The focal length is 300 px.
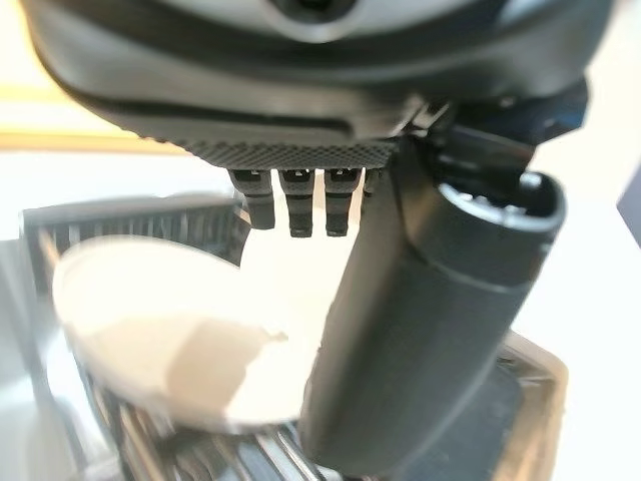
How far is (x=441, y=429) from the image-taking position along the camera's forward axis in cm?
8.1

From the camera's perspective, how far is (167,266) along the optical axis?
28.8cm

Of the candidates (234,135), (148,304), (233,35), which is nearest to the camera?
(233,35)

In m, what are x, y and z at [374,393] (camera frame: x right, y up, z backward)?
(0.010, -0.035, -0.075)

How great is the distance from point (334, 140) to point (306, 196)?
7.2cm

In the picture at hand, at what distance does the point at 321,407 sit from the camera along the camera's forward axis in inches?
3.43

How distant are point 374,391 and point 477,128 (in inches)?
2.44

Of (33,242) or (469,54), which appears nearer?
(469,54)

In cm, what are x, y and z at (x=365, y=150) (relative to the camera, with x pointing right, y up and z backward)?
(0.7, 2.4, -7.1)

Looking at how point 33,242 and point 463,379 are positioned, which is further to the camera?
point 33,242

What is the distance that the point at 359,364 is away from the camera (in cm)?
7.4

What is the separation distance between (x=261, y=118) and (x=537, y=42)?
45mm

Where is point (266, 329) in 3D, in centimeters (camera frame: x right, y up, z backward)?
(-6.5, -7.6, -30.0)

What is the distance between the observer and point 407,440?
0.082 meters

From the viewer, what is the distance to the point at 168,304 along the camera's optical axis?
10.41 inches

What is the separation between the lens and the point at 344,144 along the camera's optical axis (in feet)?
0.222

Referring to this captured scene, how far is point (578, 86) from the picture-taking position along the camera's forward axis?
52 mm

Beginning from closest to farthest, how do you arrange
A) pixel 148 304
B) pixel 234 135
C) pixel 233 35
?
1. pixel 233 35
2. pixel 234 135
3. pixel 148 304

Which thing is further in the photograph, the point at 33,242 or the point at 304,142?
the point at 33,242

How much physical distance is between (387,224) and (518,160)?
0.026 m

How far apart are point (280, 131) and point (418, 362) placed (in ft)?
0.189

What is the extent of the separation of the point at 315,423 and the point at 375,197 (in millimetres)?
69

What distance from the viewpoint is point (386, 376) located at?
2.83 inches
